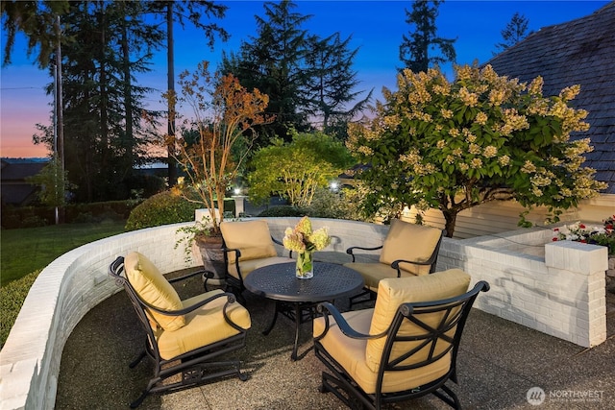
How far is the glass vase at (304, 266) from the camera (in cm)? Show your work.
Edges: (306, 250), (306, 279)
True span ≈ 28.7 cm
Span in the image = 279 - 250 = 29 px
Focal length ≈ 380 px
Distance from the camera = focal length × true span / span in the image = 380 × 28.7 / 29 = 376.1 cm
